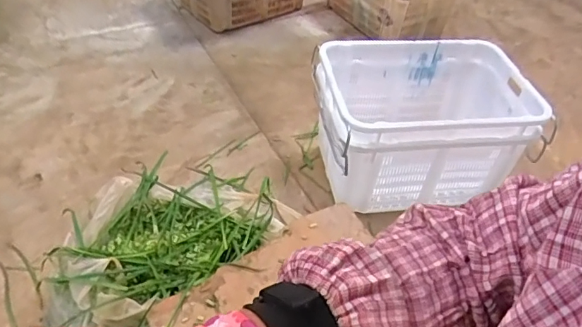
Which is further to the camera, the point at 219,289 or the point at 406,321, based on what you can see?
the point at 219,289

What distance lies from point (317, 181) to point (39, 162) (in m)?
0.993

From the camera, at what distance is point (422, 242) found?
33.1 centimetres

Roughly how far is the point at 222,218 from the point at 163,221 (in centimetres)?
15.4

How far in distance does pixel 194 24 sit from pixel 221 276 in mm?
1775

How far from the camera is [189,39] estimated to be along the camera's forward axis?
2418 millimetres

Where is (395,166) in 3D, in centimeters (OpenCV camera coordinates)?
(33.9, 1.1, 152.3)

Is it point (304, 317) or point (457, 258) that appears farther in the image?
point (457, 258)

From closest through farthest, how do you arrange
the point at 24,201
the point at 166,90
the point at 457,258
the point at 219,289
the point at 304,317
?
the point at 304,317 < the point at 457,258 < the point at 219,289 < the point at 24,201 < the point at 166,90

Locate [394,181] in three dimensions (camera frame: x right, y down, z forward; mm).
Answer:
(352, 61, 1587)

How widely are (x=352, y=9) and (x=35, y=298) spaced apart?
6.875 feet

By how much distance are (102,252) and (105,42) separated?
1418 millimetres

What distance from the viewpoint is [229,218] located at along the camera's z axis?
1247mm

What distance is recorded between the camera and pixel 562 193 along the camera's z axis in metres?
0.269

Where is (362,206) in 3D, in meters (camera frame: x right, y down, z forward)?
(0.258, 0.153, 1.690)

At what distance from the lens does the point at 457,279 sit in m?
0.320

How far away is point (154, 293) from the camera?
1.128 m

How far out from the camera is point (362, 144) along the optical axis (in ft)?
4.650

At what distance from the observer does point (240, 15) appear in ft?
8.083

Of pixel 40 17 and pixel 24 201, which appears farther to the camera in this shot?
pixel 40 17

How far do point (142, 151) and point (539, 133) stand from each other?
1419 millimetres

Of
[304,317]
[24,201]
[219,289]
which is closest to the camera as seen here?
[304,317]

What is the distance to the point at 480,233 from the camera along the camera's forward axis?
329mm
